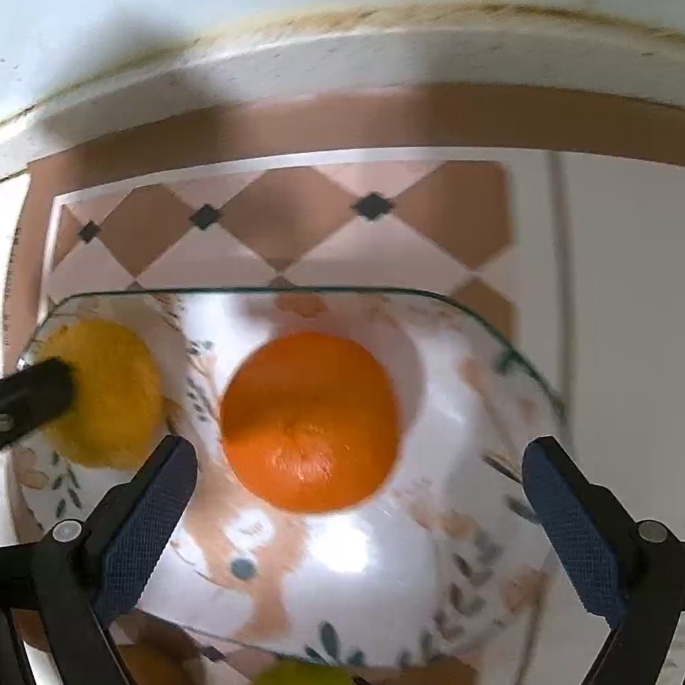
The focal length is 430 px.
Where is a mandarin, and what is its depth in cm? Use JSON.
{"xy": [308, 412], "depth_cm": 12.3}
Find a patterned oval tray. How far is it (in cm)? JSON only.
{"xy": [401, 579], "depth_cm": 15.9}
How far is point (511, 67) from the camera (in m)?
0.162
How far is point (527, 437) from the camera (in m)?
0.145
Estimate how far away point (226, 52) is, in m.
0.159
